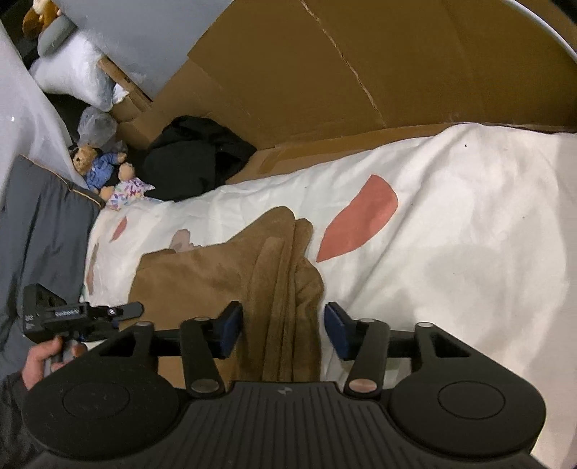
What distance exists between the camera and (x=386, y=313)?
138 mm

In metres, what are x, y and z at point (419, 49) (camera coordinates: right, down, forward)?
(0.111, -0.162, 0.159)

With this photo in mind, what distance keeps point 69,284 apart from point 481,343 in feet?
3.053

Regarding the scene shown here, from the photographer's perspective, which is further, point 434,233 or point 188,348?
point 434,233

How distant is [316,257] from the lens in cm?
20.2

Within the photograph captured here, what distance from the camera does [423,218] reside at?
0.485ft

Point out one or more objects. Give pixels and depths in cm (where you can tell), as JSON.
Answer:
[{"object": "sheet", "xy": [450, 235], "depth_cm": 13.3}, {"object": "teddy bear", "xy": [96, 167], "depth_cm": 72.0}, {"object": "grey cushion", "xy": [39, 231]}, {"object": "black garment", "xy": [194, 154], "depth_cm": 46.1}]

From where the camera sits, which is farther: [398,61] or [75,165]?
[75,165]

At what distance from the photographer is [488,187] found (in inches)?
4.92

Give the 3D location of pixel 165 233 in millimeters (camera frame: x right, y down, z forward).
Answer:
(-220, -20, 457)

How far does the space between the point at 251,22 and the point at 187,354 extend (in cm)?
30.8

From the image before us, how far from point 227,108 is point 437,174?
0.370 metres

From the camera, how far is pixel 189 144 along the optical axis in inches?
18.48

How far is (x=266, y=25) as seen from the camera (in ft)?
0.692

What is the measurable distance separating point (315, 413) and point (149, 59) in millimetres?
650

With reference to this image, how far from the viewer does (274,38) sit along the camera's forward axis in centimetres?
22.5

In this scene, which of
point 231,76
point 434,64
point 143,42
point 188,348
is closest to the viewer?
point 188,348

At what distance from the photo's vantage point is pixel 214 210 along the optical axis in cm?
36.5
